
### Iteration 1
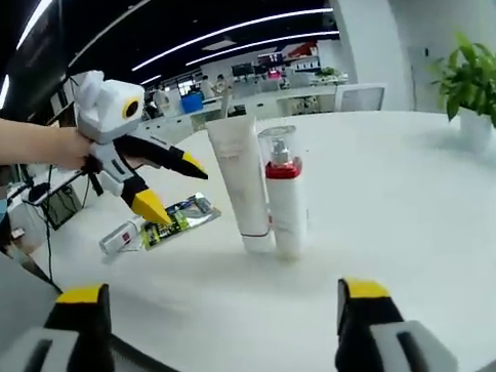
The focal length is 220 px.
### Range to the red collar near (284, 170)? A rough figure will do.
That's 0.22 m.


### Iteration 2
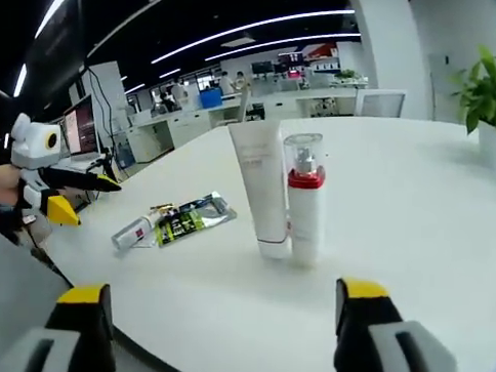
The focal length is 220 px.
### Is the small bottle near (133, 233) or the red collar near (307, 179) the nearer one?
The red collar, I think.

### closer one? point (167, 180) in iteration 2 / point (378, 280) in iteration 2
Going with point (378, 280) in iteration 2.

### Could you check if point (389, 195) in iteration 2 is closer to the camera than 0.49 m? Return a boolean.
true

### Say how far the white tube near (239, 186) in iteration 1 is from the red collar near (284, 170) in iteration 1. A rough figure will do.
Roughly 0.06 m in a straight line.

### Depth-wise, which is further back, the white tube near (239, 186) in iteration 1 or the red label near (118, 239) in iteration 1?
My answer is the red label.

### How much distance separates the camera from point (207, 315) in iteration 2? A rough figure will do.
Point (207, 315) in iteration 2 sits about 0.22 m away.

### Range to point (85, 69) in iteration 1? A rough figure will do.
3.34 m, roughly.

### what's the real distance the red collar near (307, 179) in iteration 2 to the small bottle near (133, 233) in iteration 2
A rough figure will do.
Close to 0.33 m.

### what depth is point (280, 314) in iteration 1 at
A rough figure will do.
Looks like 0.20 m.

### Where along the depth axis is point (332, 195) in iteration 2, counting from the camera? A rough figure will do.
Maybe 0.41 m.

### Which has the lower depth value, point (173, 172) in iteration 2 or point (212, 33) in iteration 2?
Point (173, 172) in iteration 2 is closer.

